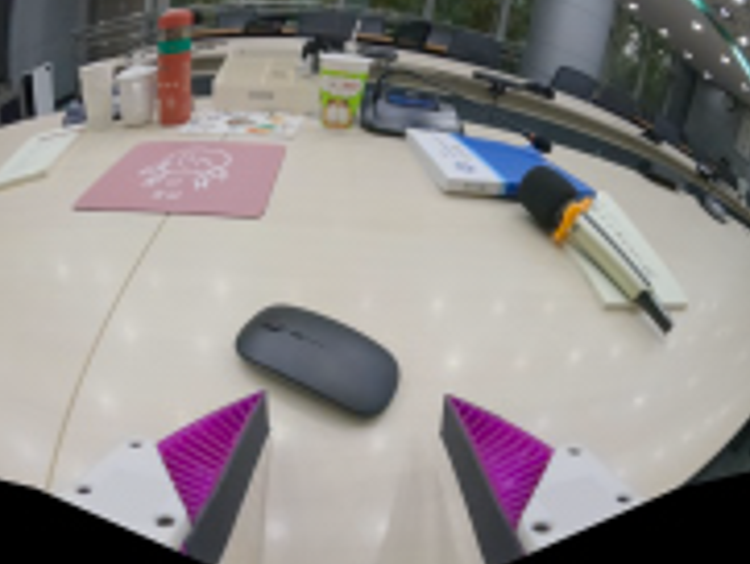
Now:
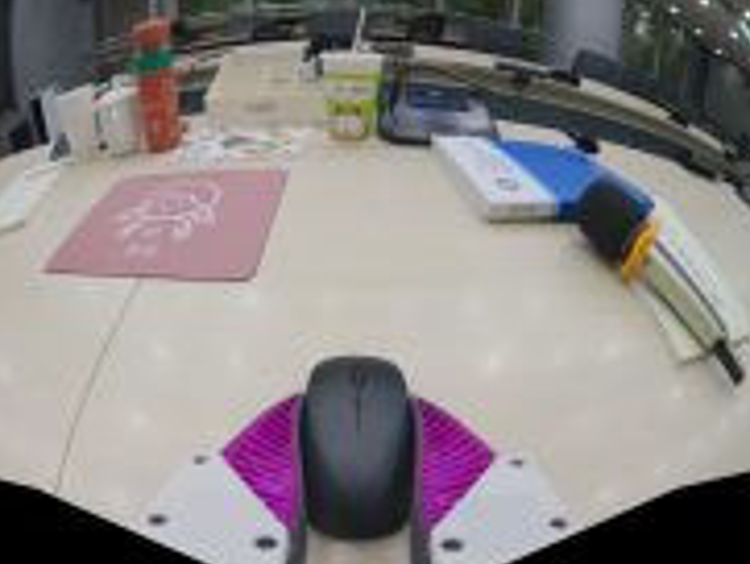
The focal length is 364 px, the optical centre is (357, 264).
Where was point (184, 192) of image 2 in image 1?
[198, 156]
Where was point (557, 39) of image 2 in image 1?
[540, 54]
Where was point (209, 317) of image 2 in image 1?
[228, 240]
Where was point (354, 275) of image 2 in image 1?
[340, 220]
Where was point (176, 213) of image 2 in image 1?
[193, 170]
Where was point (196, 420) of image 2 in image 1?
[220, 305]
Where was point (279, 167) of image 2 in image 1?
[278, 144]
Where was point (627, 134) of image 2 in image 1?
[598, 147]
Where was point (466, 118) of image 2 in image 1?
[437, 117]
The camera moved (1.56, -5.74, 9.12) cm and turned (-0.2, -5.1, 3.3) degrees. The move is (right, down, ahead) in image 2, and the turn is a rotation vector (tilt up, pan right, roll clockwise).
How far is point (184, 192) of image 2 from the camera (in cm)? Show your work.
In image 1: (198, 156)
Lens distortion: too large to triangulate
Estimated depth: about 39.8 cm
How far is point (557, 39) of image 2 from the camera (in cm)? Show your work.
In image 1: (540, 54)
Lens distortion: too large to triangulate
Estimated depth: about 292.7 cm
